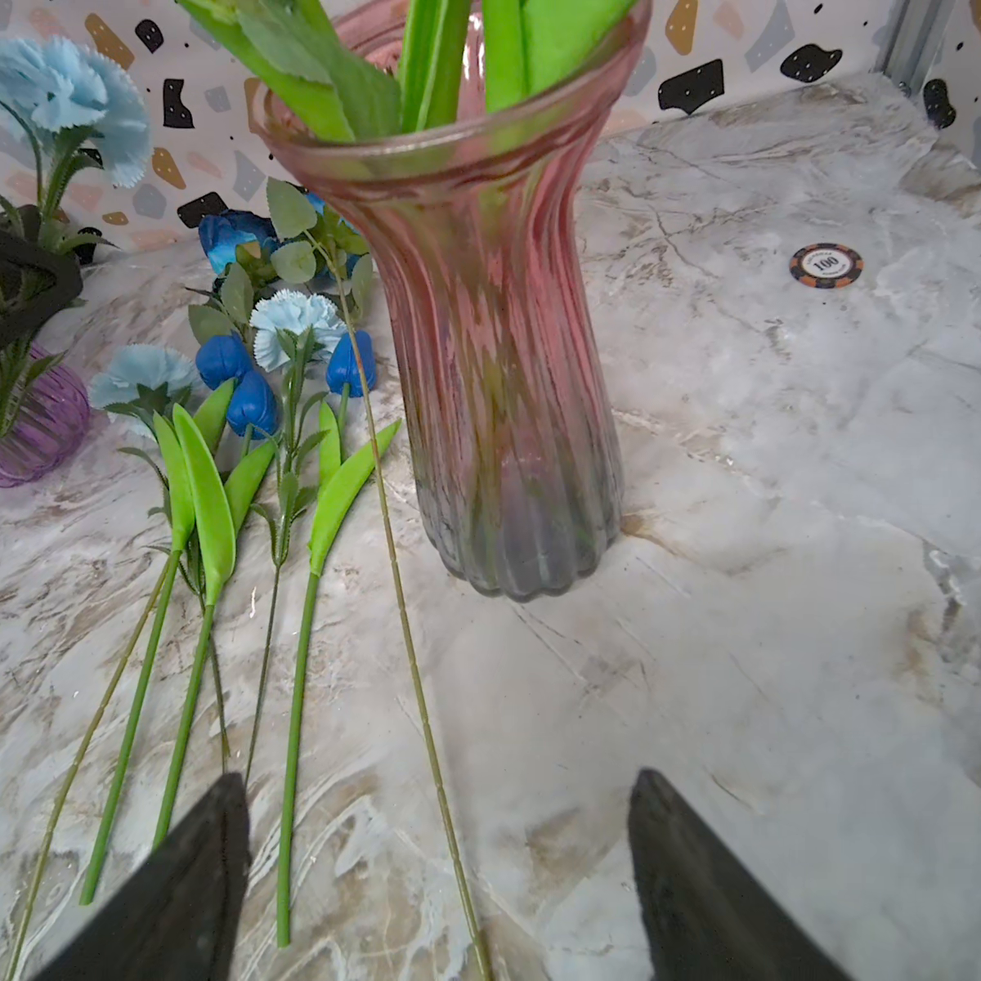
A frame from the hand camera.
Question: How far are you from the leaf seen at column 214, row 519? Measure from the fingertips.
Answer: approx. 27.2 cm

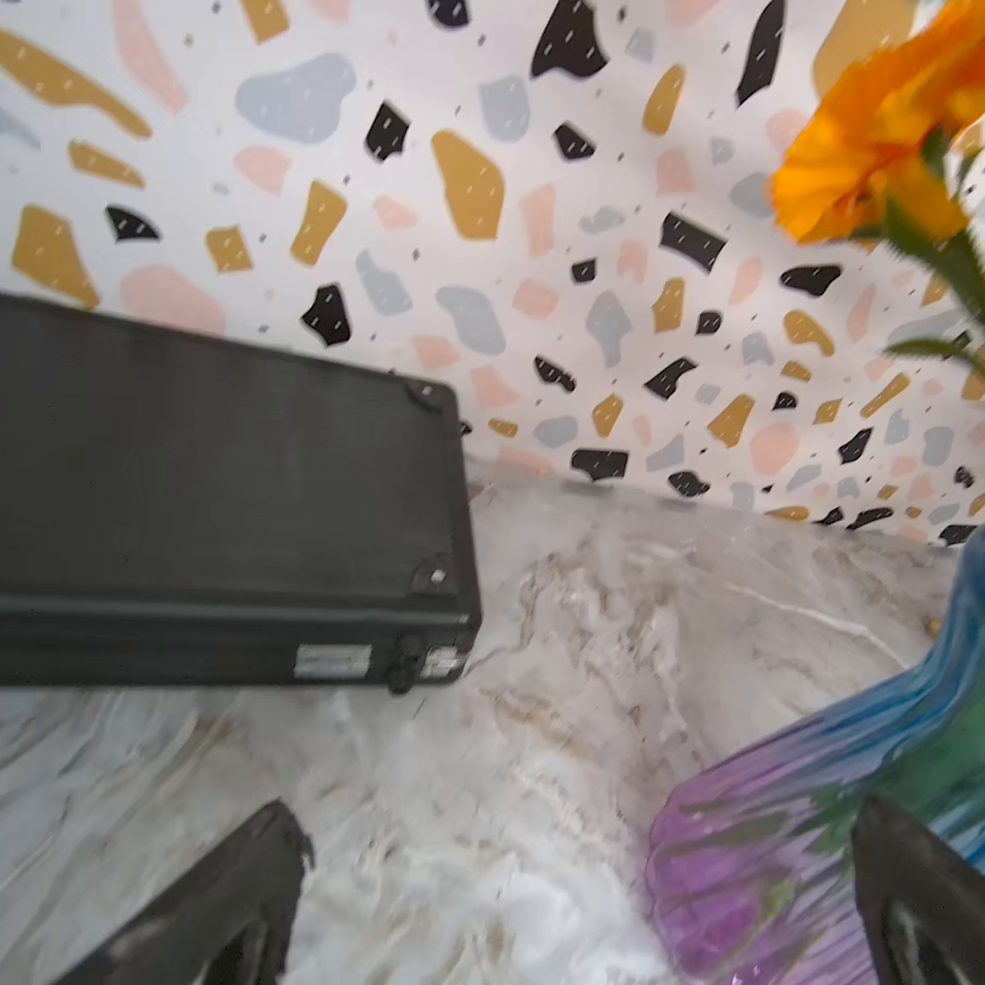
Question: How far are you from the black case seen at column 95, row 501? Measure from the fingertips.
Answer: approx. 26.8 cm

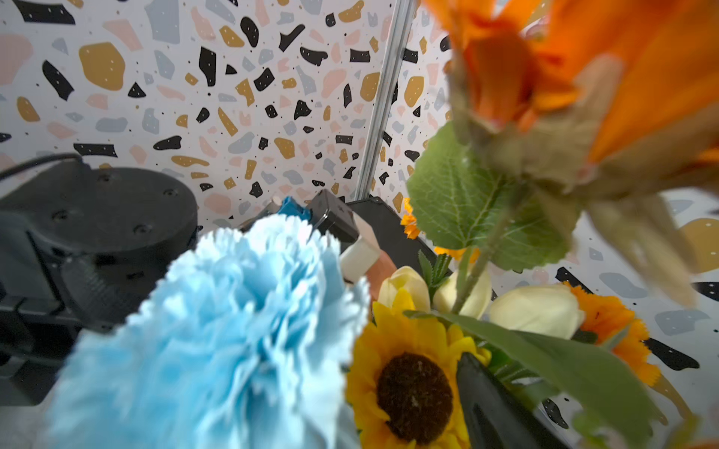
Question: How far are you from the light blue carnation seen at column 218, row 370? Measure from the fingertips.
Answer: approx. 5.9 cm

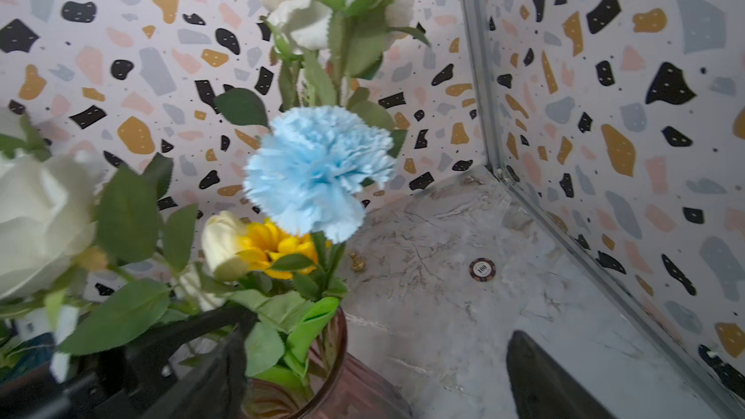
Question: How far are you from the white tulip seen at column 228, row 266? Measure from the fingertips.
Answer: approx. 14.0 cm

